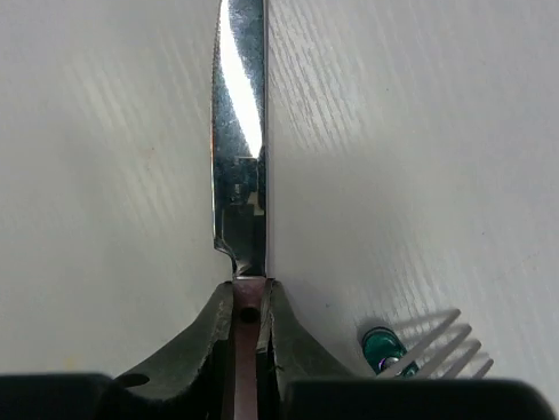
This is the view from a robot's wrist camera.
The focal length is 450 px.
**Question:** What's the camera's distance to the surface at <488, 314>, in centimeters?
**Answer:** 14.2

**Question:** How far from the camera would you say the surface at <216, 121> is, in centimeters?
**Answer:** 14.0

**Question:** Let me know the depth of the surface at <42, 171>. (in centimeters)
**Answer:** 15.2

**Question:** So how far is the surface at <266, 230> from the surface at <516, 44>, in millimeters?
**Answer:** 93

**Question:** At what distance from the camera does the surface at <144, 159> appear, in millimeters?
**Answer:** 148

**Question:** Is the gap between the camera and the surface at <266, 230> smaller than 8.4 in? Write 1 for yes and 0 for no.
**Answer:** 1

